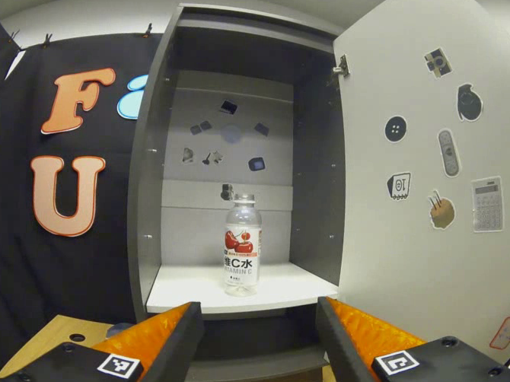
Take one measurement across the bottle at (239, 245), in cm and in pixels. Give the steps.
Real span ≈ 6.4 cm
Edges: (223, 245), (260, 245)
Span in pixels = 260 - 223 = 37 px
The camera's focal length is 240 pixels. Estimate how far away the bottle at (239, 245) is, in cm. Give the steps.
Distance from the camera = focal length · real span / span in pixels = 240 · 6.4 / 37 = 41.5 cm
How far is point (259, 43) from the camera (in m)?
0.450
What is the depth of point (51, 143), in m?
0.678
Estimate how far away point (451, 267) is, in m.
0.203
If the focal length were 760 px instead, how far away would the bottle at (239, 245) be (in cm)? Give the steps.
Distance from the camera = focal length · real span / span in pixels = 760 · 6.4 / 37 = 131.5 cm
